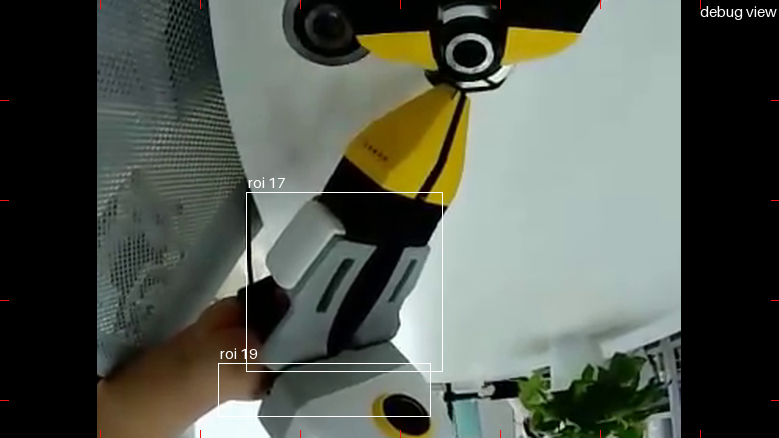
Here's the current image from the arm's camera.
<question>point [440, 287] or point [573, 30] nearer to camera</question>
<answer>Point [573, 30].</answer>
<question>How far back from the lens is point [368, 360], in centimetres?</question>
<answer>15.2 cm.</answer>
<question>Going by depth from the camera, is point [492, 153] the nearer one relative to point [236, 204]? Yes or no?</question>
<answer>Yes.</answer>
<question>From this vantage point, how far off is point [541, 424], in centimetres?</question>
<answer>61.2 cm.</answer>
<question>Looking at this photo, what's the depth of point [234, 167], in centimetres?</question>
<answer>25.6 cm.</answer>
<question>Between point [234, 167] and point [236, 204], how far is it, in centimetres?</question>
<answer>3.5 cm.</answer>
